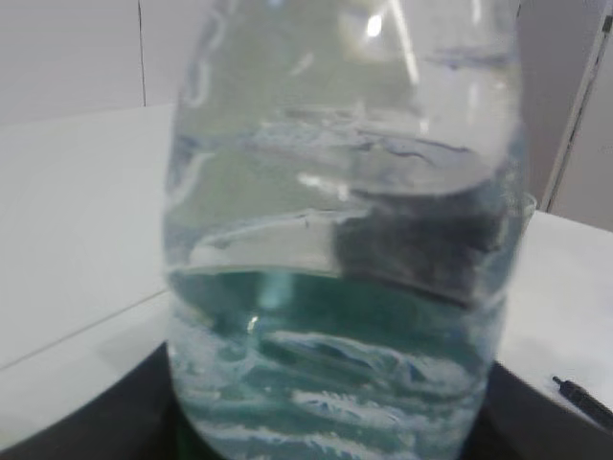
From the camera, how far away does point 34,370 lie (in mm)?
332

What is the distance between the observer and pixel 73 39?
2.821 ft

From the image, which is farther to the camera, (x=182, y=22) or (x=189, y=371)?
(x=182, y=22)

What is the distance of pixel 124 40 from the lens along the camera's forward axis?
36.86 inches

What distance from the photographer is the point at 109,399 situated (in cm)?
7.8

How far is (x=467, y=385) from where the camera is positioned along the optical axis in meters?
0.08

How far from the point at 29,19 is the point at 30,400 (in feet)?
2.35

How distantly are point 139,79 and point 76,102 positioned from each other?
0.14 m

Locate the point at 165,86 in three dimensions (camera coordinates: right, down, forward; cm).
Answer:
(-31.3, -28.2, 104.5)

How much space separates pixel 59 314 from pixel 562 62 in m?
1.60

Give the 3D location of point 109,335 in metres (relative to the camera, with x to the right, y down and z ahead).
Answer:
(-0.154, 0.095, 0.371)

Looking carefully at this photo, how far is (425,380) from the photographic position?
0.10 metres

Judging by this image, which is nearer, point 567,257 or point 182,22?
point 567,257

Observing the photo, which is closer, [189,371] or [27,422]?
[189,371]

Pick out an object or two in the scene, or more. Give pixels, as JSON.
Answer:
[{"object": "bottle", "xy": [335, 241]}]

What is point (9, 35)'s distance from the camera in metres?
0.78

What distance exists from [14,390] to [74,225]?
246mm

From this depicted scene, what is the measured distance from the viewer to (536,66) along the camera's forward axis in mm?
1548
